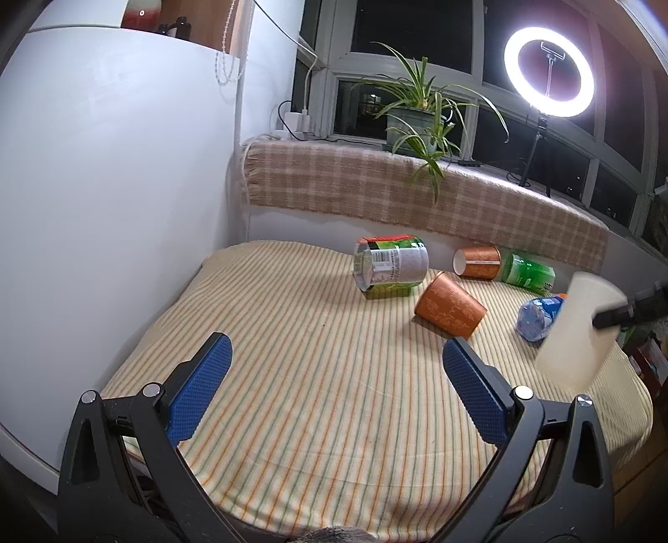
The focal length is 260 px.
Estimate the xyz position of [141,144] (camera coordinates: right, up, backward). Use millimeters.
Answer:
(-254, 158, -238)

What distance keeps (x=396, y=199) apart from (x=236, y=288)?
0.32 metres

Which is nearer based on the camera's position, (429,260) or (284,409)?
(284,409)

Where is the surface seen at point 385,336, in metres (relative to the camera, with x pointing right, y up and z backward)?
(0.062, -0.089, -0.306)

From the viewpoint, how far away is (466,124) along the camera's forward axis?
96.2 cm

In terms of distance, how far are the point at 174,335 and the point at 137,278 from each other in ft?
0.37

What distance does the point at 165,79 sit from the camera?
0.751 ft

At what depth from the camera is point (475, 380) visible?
7.6 cm

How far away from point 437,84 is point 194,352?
1.27 m

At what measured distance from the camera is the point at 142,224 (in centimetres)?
27.9

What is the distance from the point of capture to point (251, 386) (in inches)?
8.69

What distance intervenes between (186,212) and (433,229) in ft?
1.50

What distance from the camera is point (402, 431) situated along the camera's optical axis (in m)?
0.19

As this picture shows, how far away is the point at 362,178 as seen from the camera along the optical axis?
18.13 inches

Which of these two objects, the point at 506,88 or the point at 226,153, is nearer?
the point at 226,153

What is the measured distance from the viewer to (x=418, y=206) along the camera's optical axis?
1.531 feet

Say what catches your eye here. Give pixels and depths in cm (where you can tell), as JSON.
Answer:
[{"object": "green can", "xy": [528, 275], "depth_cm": 41.9}, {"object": "plant", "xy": [418, 121], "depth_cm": 48.7}, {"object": "blue-and-orange can", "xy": [539, 315], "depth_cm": 28.0}, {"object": "orange cup", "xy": [451, 305], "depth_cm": 29.2}, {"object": "clear labelled container", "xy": [390, 265]}, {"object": "striped tablecloth", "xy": [313, 355], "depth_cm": 26.7}]

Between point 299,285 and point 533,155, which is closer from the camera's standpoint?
point 299,285
